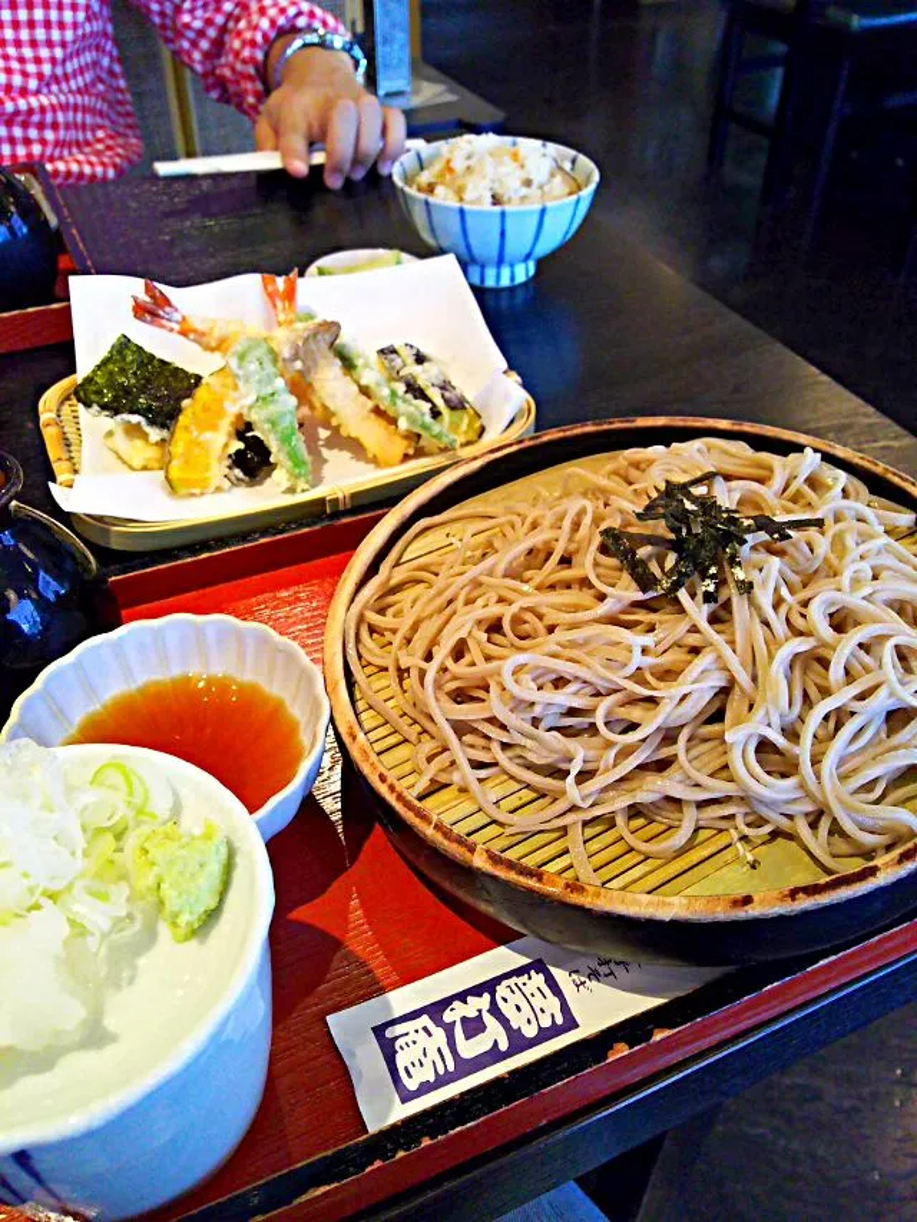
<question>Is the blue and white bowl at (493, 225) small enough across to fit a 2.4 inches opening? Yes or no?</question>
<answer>No</answer>
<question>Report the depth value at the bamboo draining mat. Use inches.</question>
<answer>17.8 inches</answer>
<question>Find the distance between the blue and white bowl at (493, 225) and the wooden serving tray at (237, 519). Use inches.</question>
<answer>9.6 inches</answer>
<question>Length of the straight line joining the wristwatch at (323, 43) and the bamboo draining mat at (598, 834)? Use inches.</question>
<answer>27.3 inches</answer>
